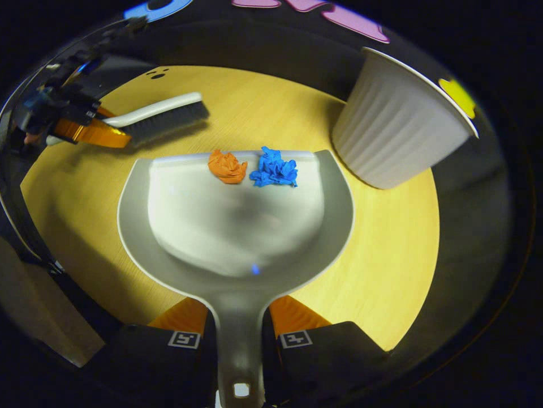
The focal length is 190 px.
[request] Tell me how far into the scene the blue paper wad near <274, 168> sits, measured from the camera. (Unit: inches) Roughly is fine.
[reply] 7 in
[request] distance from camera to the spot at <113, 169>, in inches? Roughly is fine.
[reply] 8 in
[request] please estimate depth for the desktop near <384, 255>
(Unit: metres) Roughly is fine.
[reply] 0.20 m
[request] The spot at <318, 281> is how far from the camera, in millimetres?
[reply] 180 mm
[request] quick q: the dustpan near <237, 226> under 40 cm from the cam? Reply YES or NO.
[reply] YES
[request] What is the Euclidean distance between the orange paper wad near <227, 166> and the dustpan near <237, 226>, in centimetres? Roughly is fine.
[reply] 7 cm
